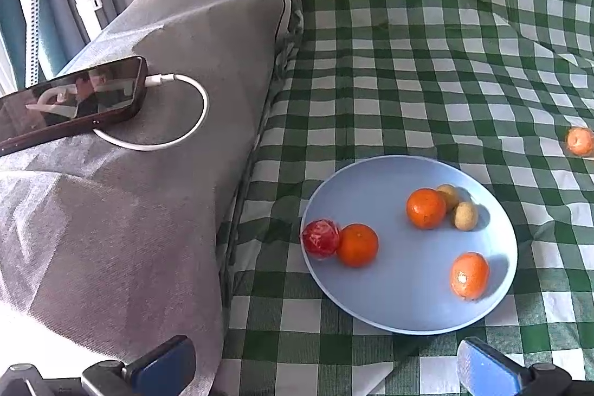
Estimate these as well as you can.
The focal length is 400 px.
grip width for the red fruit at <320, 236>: 3.2 cm
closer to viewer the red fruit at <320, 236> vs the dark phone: The dark phone
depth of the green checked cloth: 56.1 cm
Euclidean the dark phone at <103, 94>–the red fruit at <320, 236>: 20.7 cm
